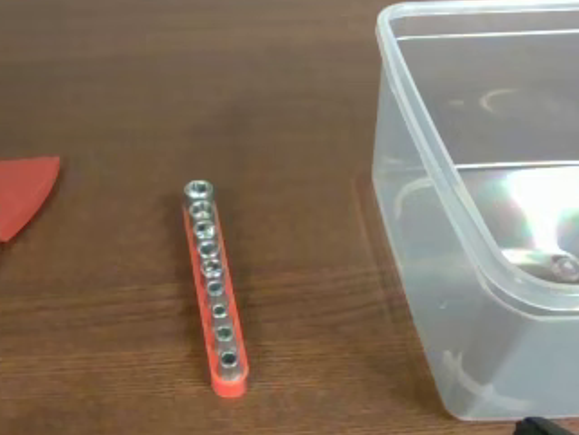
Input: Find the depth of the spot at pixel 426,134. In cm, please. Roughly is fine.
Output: 23 centimetres
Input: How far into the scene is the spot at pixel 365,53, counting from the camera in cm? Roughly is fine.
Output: 47 centimetres
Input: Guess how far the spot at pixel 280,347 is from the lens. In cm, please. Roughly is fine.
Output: 27 centimetres
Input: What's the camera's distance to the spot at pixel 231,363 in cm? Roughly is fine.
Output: 24 centimetres
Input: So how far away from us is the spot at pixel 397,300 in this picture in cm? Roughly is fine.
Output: 29 centimetres
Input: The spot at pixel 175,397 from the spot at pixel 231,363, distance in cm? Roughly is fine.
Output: 3 centimetres
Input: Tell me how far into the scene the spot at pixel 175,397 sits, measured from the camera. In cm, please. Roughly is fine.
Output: 25 centimetres
